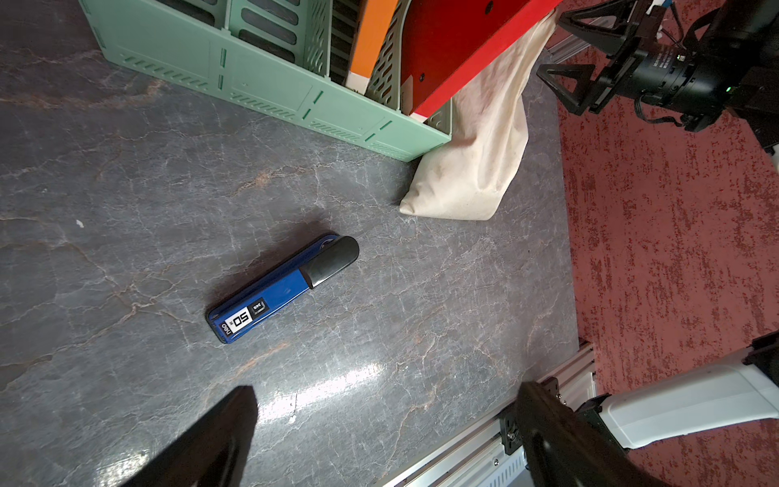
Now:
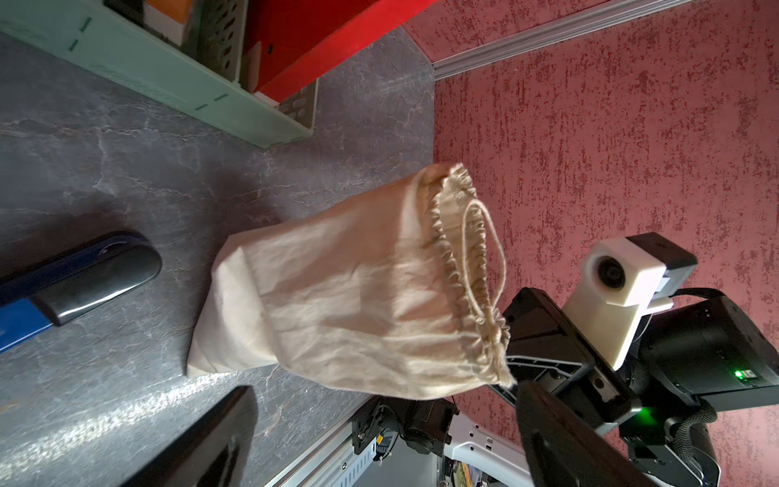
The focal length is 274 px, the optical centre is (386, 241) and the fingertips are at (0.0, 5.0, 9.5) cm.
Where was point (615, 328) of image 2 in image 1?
out of view
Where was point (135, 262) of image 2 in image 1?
[346, 248]
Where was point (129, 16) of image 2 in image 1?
[341, 84]
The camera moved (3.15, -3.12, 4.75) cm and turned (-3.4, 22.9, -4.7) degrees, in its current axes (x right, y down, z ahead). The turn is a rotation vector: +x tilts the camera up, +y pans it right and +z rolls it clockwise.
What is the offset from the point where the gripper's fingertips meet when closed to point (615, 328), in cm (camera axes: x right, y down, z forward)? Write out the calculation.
Same point in image 1: out of view, so can't triangulate
Depth by eye ~ 18.5 cm
Right of the camera ~ 15.5 cm
Down from the camera ~ 5.5 cm
Offset = (right, down, depth) - fingertips = (15.5, 5.5, 18.5) - (0.0, 5.0, 9.5) = (15.5, 0.5, 9.0) cm
Would closing now pinch that exact spot? no
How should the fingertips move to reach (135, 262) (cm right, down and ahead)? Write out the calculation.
Same point in image 1: (346, 248)
Lens distortion: small
With the camera's turn undone = (346, 248) rotated by (3.4, -22.9, 4.7) degrees = (220, 222)
Disparity in x = 220 - 135 = 85 px
Pixels from centre = 220 - 386 = -166 px
Depth = (focal length * move right - pixels from centre * move ahead) / disparity = (274 * 3.15 - (-166) * 4.75) / 85 = (863.1 - (-788.5)) / 85 = 1651.6 / 85 = 19.4 cm
Right of the camera = (x - centre x) * depth / focal length = (135 - 386) * 19.4 / 274 = -17.8 cm
Down from the camera = (y - centre y) * depth / focal length = (262 - 241) * 19.4 / 274 = 1.5 cm
Offset = (right, down, depth) - fingertips = (-17.8, 1.5, 19.4) - (0.0, 5.0, 9.5) = (-17.8, -3.5, 9.9) cm
Would closing now pinch that exact spot? no
